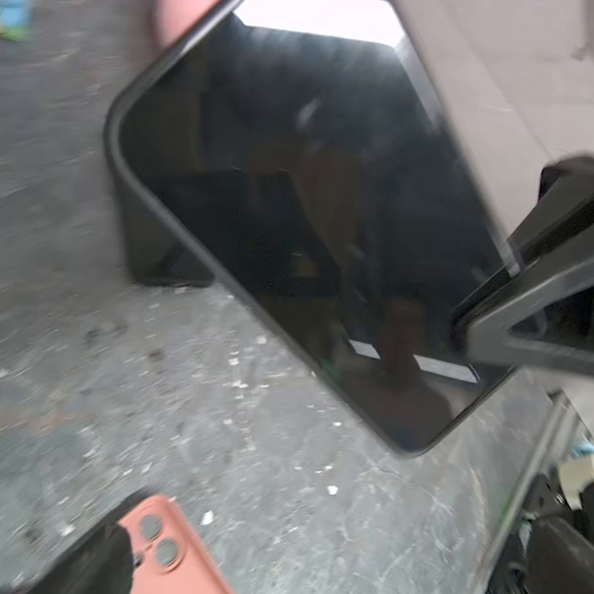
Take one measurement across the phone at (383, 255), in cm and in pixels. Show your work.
Actual span ≈ 14.3 cm
Opposite edges: (180, 41), (502, 380)
Span in the image = √((502 − 180)² + (380 − 41)²) = 468 px
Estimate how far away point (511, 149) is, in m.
0.712
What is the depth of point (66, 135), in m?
0.365
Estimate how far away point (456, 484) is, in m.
0.474
